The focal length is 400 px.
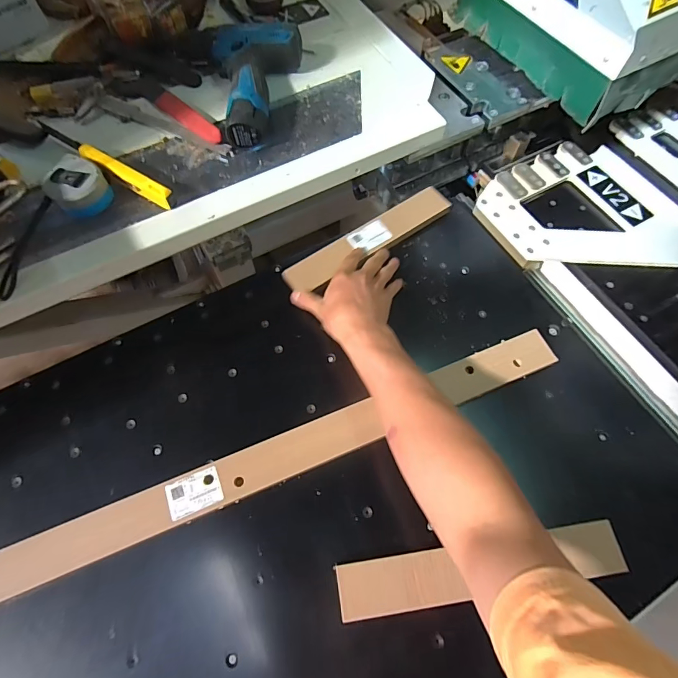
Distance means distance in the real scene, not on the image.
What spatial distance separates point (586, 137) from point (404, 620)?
869mm

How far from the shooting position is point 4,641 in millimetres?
429

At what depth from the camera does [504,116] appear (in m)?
0.672

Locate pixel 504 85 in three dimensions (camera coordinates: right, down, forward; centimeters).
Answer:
(28.3, -43.3, 67.0)

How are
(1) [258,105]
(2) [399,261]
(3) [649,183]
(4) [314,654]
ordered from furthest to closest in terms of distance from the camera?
(3) [649,183] → (2) [399,261] → (1) [258,105] → (4) [314,654]

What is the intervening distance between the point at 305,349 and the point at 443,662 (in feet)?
1.248

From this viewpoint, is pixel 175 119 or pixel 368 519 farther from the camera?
pixel 175 119

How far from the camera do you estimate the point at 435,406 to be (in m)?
0.407

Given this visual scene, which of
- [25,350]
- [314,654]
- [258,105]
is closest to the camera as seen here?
[314,654]

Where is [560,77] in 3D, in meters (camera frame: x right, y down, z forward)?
(0.333, -0.392, 0.589)

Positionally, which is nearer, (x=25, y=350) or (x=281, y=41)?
(x=281, y=41)

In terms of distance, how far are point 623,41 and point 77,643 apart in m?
0.925

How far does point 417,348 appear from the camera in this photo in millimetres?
562

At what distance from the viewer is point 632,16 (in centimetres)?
45.1

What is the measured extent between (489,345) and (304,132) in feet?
1.283

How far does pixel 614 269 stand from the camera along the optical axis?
0.614 m

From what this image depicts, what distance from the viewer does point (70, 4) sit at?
0.595 m

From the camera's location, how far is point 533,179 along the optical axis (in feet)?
2.194

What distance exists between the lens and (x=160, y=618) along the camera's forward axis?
0.437m

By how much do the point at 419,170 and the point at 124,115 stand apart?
457 mm

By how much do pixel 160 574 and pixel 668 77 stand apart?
0.981 m

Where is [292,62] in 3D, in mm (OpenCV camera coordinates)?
(-66, -397, 562)

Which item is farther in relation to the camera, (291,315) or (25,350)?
(25,350)
